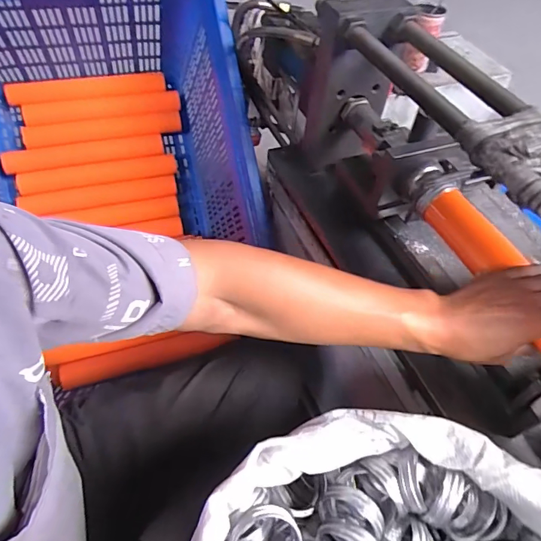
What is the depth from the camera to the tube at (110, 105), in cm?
108.3
